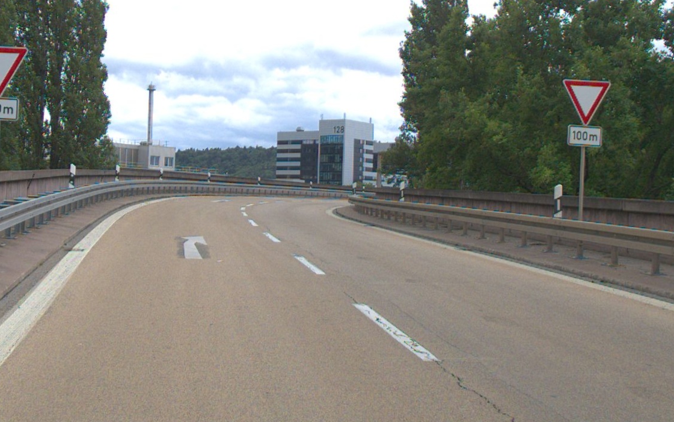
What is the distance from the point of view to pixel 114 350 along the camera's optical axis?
774cm

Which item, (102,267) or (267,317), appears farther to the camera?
(102,267)

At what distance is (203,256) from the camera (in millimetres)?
15550

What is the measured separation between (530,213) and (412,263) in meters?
7.46

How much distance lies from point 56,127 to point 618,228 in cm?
4871

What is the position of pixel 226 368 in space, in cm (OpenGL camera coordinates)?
(-83, -112, -732)

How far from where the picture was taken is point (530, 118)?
2737 centimetres

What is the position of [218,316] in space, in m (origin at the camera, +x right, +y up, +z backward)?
(-1.18, -1.00, -9.62)

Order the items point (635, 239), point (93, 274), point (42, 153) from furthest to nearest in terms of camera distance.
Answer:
point (42, 153)
point (635, 239)
point (93, 274)

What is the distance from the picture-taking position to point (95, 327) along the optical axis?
28.6ft

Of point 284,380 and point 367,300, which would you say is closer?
point 284,380

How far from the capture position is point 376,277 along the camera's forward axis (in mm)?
13591

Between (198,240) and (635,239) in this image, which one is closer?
(635,239)

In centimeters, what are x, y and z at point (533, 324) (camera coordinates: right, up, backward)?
(190, -105, -971)

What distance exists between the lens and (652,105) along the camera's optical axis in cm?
2903

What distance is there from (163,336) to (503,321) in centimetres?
349

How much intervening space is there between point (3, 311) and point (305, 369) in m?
3.71

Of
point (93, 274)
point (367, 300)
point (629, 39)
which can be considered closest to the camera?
point (367, 300)

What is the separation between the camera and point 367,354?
8.01 metres

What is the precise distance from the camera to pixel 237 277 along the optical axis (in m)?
12.8

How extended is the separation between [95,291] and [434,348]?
441 cm

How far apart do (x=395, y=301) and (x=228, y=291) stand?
6.41 feet

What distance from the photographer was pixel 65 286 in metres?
11.3
